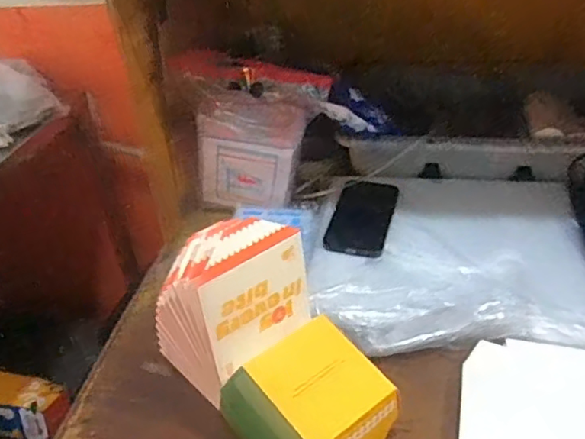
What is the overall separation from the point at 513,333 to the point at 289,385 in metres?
0.26

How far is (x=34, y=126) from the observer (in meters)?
0.98

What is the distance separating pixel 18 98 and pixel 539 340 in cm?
91.5

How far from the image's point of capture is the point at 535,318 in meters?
0.59

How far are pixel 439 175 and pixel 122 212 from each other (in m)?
0.90

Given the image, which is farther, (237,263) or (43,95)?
(43,95)

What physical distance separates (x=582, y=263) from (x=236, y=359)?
1.384 ft

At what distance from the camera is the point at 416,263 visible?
697mm

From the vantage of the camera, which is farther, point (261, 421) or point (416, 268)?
point (416, 268)

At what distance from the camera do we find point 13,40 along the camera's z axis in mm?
1133

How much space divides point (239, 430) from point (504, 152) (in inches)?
19.72

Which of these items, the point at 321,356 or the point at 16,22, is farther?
the point at 16,22

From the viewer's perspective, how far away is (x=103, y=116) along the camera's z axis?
1.23m

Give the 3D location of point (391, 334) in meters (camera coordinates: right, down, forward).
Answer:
(0.100, 0.117, 0.585)

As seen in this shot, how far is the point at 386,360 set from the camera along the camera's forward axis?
1.884ft

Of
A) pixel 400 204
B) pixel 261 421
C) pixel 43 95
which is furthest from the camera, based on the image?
pixel 43 95

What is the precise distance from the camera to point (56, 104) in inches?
40.75

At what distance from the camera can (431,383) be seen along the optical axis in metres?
0.55

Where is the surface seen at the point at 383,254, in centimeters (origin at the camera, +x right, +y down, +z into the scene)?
(10.9, 4.3, 70.3)

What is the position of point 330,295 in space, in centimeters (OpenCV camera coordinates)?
(4.1, 8.2, 61.9)

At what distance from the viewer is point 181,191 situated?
0.77m

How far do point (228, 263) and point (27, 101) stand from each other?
745 mm

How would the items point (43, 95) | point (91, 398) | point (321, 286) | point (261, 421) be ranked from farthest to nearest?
point (43, 95)
point (321, 286)
point (91, 398)
point (261, 421)
